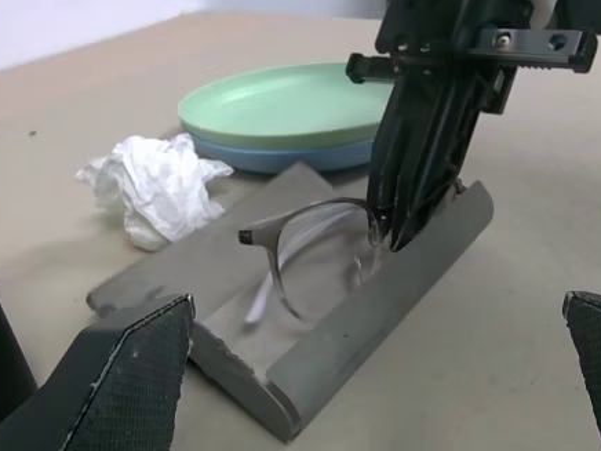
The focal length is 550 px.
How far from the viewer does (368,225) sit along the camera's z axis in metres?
0.262

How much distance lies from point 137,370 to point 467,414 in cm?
14.8

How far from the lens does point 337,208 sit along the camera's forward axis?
0.864 feet

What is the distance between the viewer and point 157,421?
82 mm

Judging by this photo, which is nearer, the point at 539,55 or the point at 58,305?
the point at 539,55

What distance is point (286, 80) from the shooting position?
539 mm

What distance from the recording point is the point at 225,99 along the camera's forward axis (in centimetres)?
50.4

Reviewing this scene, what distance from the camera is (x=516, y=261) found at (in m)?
0.263

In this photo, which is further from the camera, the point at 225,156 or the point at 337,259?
the point at 225,156

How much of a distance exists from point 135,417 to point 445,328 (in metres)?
0.178

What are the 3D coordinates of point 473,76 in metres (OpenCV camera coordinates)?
(0.069, -0.059, 0.216)

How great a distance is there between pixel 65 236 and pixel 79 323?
3.46 inches

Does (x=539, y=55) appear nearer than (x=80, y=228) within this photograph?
Yes

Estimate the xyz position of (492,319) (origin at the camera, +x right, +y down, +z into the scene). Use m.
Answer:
(0.084, 0.041, 0.230)

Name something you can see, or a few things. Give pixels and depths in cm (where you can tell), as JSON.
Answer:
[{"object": "open case", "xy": [346, 317], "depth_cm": 21.7}, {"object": "glasses", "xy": [312, 247]}]

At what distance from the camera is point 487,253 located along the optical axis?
0.271 meters

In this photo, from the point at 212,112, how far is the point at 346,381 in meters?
0.324

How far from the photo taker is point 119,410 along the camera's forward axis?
68 mm
